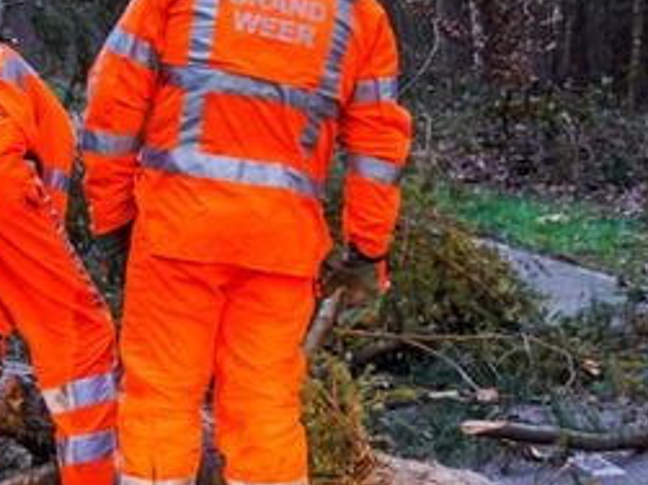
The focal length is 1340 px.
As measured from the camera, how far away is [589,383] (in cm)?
596

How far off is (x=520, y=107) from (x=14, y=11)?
849 cm

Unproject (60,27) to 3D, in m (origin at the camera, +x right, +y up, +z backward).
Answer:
(-1.22, 1.00, -6.11)

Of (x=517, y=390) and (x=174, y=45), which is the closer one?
(x=174, y=45)

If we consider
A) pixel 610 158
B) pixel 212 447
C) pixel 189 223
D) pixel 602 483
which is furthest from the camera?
pixel 610 158

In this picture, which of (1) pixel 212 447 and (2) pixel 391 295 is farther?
(2) pixel 391 295

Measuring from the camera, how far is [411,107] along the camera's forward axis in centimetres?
1399

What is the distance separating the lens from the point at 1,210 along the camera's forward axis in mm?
3733

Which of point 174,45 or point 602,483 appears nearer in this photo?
point 174,45

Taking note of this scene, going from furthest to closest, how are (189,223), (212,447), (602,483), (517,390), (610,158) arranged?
(610,158)
(517,390)
(602,483)
(212,447)
(189,223)

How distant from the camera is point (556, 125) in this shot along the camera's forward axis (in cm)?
1351

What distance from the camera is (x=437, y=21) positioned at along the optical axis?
32.0 ft

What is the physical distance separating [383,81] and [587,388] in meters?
2.68

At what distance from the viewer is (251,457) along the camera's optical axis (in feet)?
11.1

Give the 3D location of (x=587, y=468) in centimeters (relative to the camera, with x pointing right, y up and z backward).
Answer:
(93, -81, -492)

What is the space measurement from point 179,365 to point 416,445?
1704 mm

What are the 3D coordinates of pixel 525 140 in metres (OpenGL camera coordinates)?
(2.00, 1.03, -13.79)

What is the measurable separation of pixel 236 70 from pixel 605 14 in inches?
609

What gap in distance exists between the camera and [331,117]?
11.7 ft

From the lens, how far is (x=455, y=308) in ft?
20.4

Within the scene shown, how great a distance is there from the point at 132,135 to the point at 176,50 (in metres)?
0.26

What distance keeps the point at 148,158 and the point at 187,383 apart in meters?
0.59

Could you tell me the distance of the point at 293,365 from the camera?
137 inches
